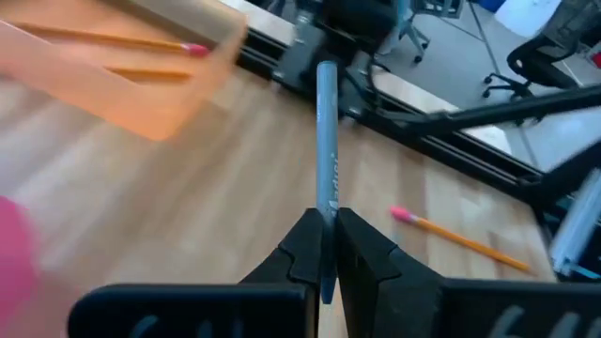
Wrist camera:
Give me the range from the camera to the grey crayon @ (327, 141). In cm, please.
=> 10.6 cm
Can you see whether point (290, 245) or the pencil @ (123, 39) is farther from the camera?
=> the pencil @ (123, 39)
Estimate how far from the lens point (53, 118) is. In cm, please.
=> 27.2 cm
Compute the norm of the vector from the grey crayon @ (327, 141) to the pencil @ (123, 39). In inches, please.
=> 14.4 in
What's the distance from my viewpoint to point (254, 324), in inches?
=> 1.4 in
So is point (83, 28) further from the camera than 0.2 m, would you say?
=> yes
